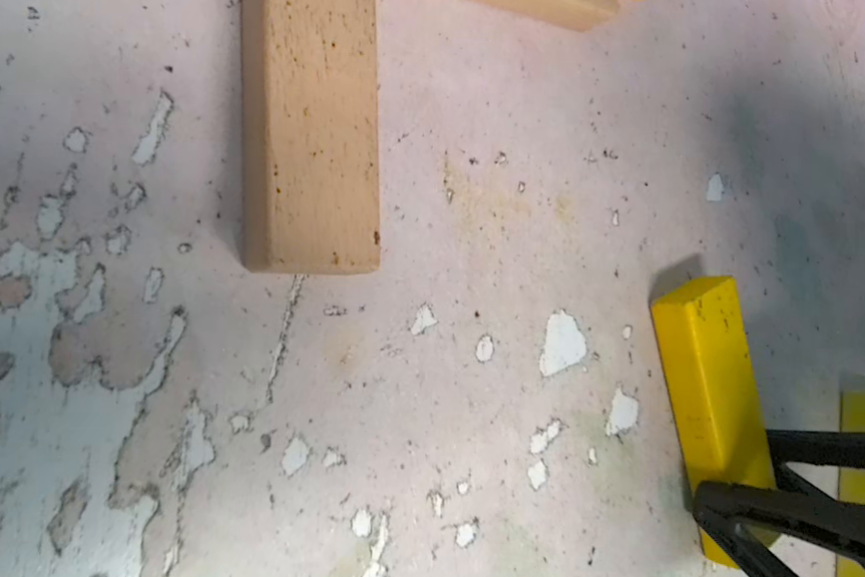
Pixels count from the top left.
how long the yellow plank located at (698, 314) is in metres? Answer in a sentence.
The longest visible dimension of the yellow plank located at (698, 314) is 0.064 meters.
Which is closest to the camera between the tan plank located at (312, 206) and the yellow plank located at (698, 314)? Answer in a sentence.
Of the tan plank located at (312, 206) and the yellow plank located at (698, 314), the one in front from the camera's view is the tan plank.
